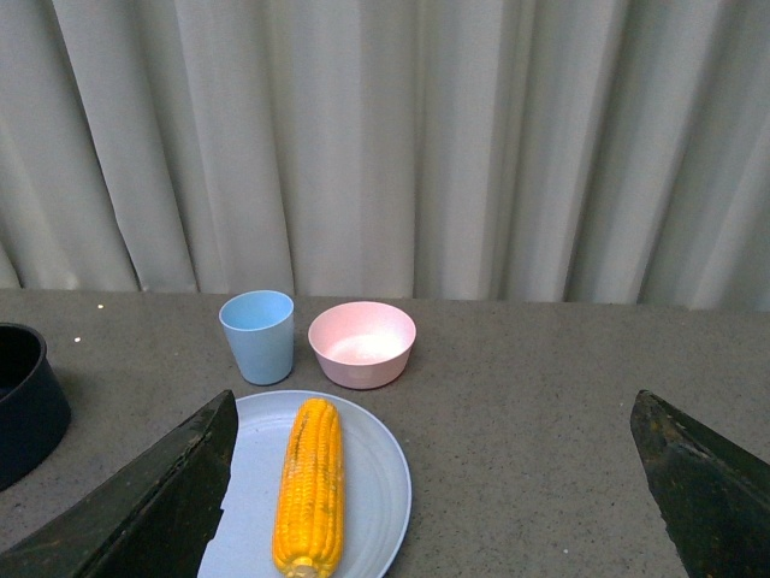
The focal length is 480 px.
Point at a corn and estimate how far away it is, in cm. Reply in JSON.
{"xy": [311, 496], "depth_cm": 34.7}
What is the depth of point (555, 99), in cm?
57.1
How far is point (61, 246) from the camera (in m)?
0.669
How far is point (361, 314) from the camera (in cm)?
59.3
